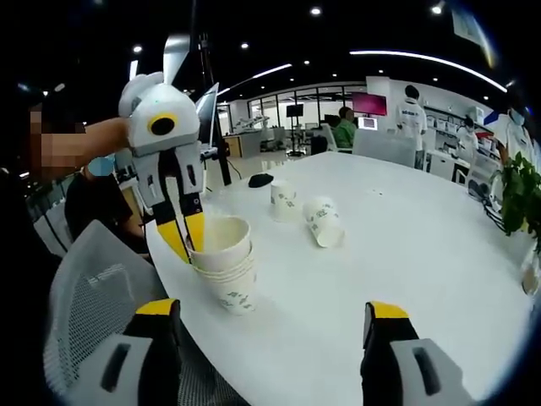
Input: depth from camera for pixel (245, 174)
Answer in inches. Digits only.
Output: 134.5
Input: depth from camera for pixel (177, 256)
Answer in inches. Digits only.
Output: 13.2
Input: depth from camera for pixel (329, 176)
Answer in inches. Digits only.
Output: 26.4
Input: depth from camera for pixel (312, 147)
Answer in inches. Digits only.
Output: 159.1
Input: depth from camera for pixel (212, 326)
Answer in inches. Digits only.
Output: 7.9
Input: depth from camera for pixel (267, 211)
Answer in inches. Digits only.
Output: 18.3
